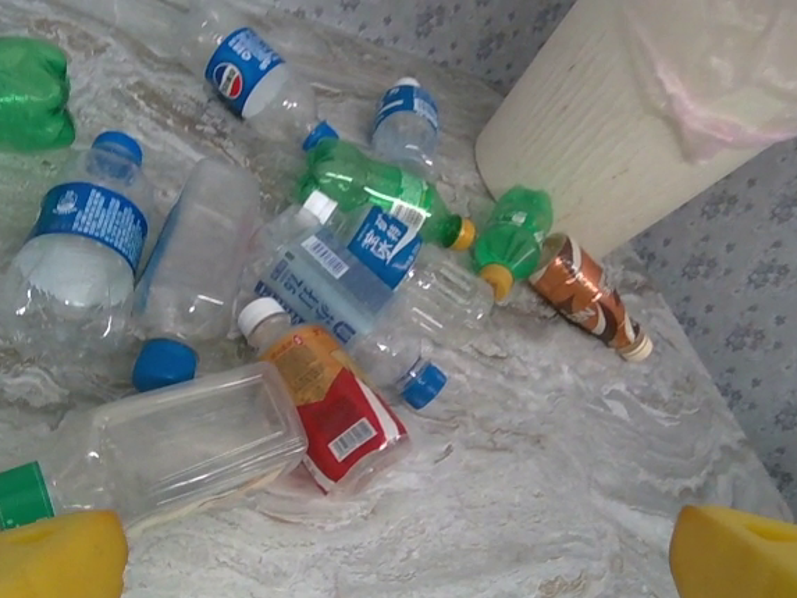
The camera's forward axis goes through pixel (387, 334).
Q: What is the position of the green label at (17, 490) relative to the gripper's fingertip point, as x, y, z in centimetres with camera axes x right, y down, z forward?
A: (-15.3, 2.9, 12.8)
